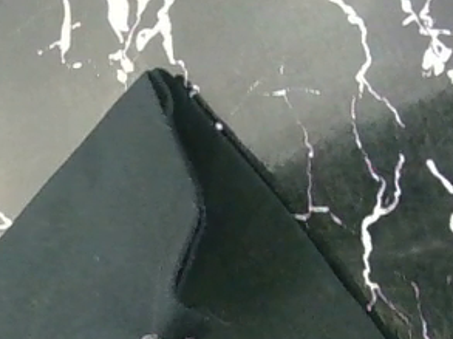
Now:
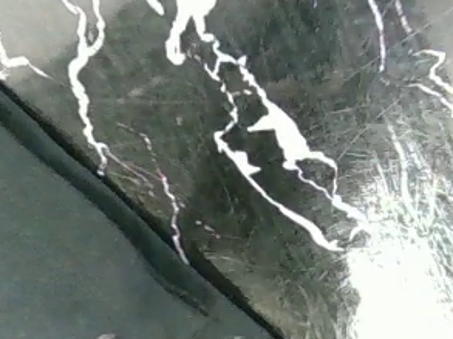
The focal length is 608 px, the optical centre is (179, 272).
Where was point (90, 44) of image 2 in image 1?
[384, 206]
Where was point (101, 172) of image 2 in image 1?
[370, 308]
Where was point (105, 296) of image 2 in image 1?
out of view
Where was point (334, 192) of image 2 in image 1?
out of view
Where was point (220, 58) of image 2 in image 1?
out of view
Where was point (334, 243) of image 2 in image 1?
out of view
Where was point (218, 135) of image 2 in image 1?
out of view
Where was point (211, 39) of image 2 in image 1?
out of view
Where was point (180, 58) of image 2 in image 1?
out of view
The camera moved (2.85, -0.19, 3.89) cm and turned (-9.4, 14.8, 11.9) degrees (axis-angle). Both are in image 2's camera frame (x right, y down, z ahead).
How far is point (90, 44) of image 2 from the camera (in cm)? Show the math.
Same point in image 1: (384, 206)
Lens distortion: small
Without the rotation = (384, 206) rotated by (9.4, -14.8, -11.9) degrees = (197, 83)
Parallax in x = 197 - 90 = 107 px
Pixels from centre = 197 - 179 = 18 px
Depth = (focal length * move right - pixels from centre * move ahead) / parallax = (608 * 2.85 - 18 * 3.89) / 107 = (1732.8 - 70.02) / 107 = 1662.78 / 107 = 15.5 cm
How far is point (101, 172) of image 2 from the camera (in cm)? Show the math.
Same point in image 1: (370, 308)
Lens distortion: small
Without the rotation = (370, 308) rotated by (9.4, -14.8, -11.9) degrees = (202, 186)
Parallax in x = 202 - 101 = 101 px
Pixels from centre = 202 - 179 = 23 px
Depth = (focal length * move right - pixels from centre * move ahead) / parallax = (608 * 2.85 - 23 * 3.89) / 101 = (1732.8 - 89.47) / 101 = 1643.33 / 101 = 16.3 cm
